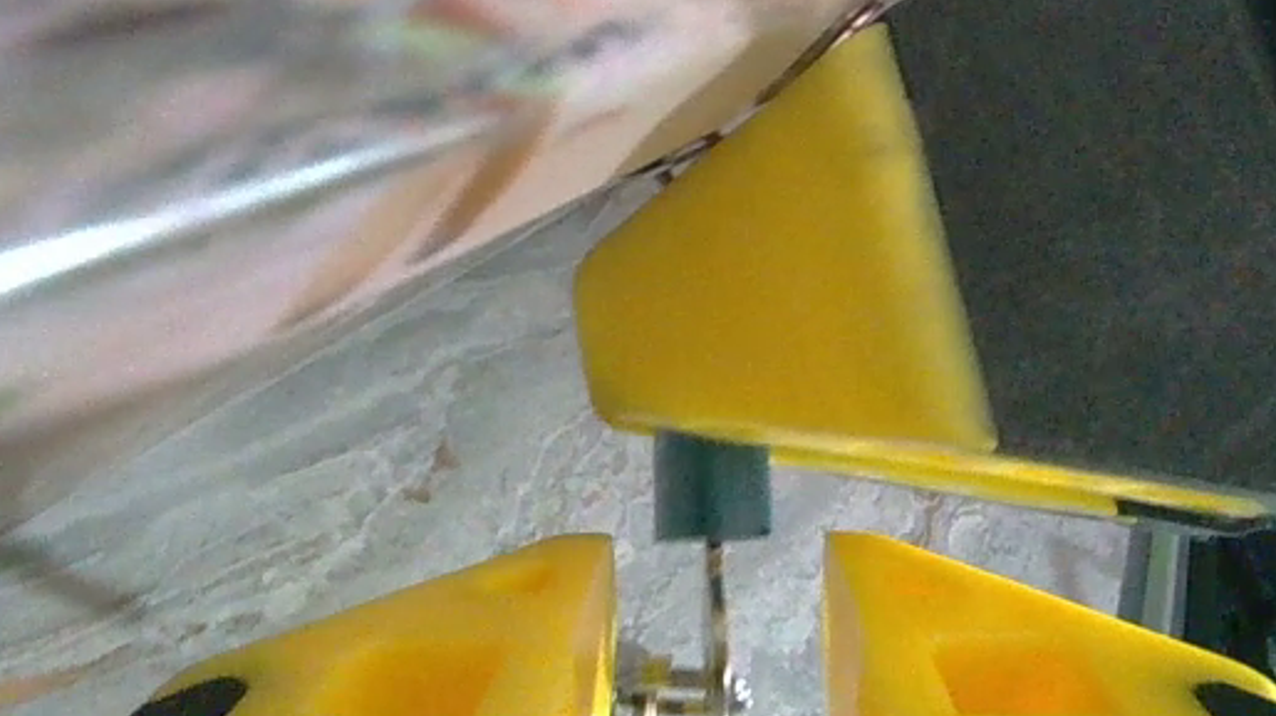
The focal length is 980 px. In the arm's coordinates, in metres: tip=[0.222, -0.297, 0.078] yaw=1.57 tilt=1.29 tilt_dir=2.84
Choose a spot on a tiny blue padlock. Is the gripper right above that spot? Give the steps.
Tiny blue padlock: at (714, 491)
Spot straight below the gripper: (717, 585)
Error right in the picture: about 0.000 m
Error up in the picture: about 0.010 m
Picture right, in the arm's axes = (cos(yaw), sin(yaw)) = (cos(1.57), sin(1.57)) = (0.001, 1.000)
Picture up, in the arm's axes = (-sin(yaw), cos(yaw)) = (-1.000, 0.001)
Move = error right * picture right + error up * picture up = 0.000 * (0.001, 1.000) + 0.010 * (-1.000, 0.001) = (-0.010, 0.000) m
Goal = tip + move = (0.222, -0.297) + (-0.010, 0.000) = (0.212, -0.297) m
Distance to move = sqrt((-0.010)^2 + 0.000^2) = 0.010 m
Lined up (within 0.02 m)? 0.010 < 0.02, so yes
